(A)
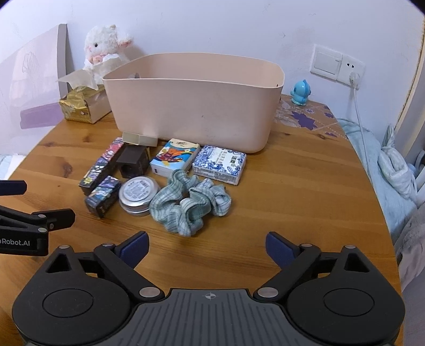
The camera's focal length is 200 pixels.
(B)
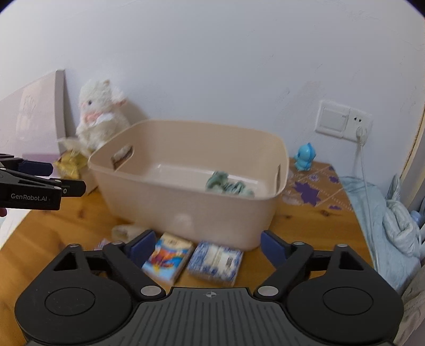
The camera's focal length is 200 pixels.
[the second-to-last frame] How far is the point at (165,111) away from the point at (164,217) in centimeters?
15.5
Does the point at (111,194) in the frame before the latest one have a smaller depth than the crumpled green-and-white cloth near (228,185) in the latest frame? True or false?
true
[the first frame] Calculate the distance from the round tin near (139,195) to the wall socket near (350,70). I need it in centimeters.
62.4
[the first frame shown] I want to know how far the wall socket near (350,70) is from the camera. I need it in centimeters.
42.4
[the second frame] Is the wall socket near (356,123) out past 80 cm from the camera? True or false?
false
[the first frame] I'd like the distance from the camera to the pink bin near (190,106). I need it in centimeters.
26.3
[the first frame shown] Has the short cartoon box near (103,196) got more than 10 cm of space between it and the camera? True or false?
true
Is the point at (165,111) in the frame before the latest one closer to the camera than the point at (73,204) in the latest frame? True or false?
true
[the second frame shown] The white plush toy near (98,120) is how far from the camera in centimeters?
41.2
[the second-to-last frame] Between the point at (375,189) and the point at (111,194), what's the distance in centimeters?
53.9
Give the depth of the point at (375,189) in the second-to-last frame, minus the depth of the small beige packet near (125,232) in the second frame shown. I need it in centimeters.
10.3
